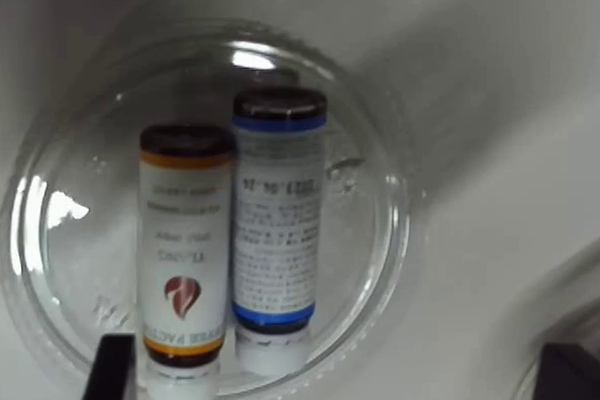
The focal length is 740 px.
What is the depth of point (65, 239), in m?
0.21
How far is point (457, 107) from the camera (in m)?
0.21
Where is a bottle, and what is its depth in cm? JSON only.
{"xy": [184, 172], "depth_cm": 18.4}
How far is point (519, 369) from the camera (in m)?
0.25
